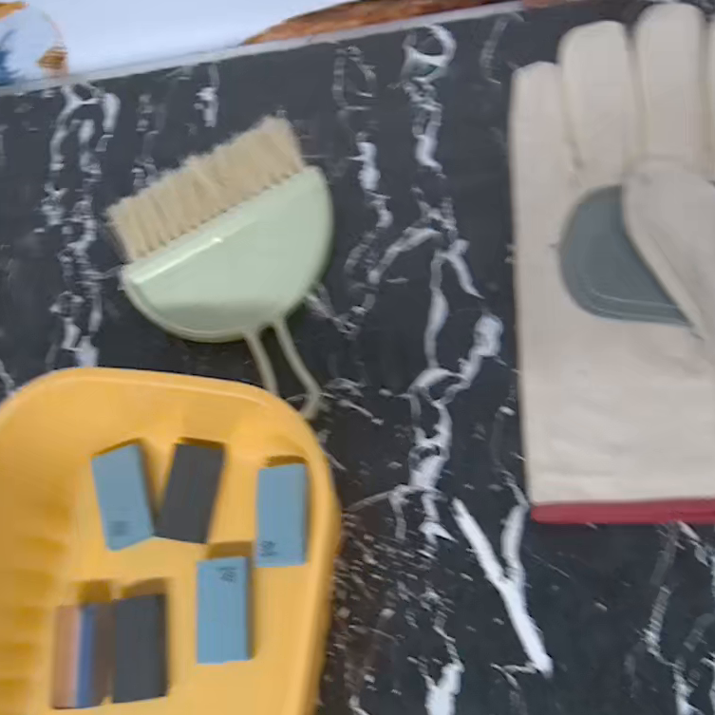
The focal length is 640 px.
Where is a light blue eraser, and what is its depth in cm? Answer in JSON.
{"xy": [120, 479], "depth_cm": 31.7}
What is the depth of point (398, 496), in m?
0.31
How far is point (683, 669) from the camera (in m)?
0.27
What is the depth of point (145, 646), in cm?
29.8
